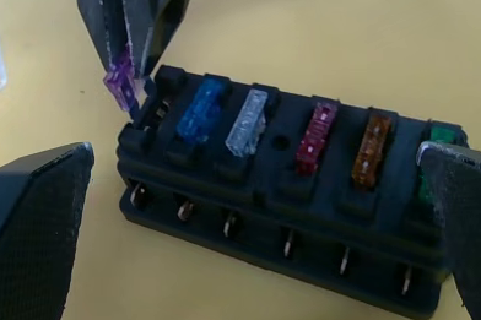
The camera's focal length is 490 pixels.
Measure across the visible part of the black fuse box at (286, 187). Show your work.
Real size ≈ 4.9 cm
Endpoints: (270, 268), (305, 97)
Apparent size = √((305 - 270)² + (268 - 97)²) = 175 px
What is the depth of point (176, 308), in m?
0.13
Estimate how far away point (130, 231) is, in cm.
15.0
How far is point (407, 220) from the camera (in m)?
0.11
